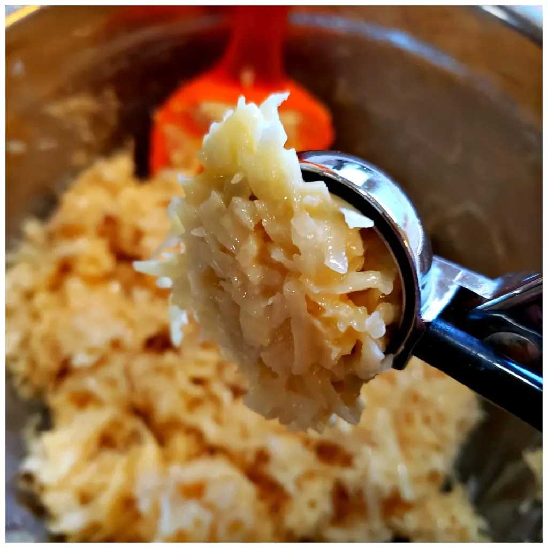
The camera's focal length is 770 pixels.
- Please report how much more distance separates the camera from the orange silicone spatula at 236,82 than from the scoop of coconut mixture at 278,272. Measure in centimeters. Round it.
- ~10 centimeters.
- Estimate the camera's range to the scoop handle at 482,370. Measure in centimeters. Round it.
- ~12 centimeters.
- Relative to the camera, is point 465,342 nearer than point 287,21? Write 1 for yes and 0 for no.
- 1
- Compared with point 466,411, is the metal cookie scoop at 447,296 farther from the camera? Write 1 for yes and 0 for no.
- 0
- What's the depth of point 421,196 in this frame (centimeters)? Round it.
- ~22 centimeters.
